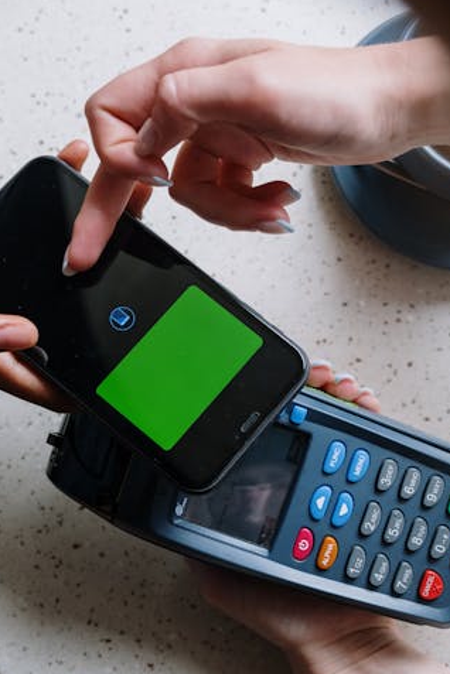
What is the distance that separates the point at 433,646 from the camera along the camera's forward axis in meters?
0.54

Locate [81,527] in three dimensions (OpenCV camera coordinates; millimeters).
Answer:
(-88, 116, 529)

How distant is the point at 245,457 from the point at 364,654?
16cm

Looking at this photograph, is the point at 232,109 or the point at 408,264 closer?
the point at 232,109

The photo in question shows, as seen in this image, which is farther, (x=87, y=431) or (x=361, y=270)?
(x=361, y=270)

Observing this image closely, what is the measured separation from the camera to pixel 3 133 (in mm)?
543

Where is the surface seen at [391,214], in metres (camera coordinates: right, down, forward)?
(0.10, -0.07, 0.52)

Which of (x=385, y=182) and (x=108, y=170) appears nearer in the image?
(x=108, y=170)

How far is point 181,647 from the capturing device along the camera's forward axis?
52cm

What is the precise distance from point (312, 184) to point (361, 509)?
201 mm

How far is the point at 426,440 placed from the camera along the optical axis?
50 centimetres

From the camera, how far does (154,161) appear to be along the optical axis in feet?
1.46

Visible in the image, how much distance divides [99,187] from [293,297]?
157mm

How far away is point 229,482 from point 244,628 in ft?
0.36

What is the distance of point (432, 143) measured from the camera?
463mm

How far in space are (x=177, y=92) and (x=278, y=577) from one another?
0.26 meters

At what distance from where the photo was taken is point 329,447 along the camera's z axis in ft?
1.58

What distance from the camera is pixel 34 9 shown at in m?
0.55

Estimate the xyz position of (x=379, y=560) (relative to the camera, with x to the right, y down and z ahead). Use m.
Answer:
(0.09, 0.12, 0.49)

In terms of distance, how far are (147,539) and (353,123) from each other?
0.79 feet

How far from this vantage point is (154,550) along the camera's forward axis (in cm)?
53
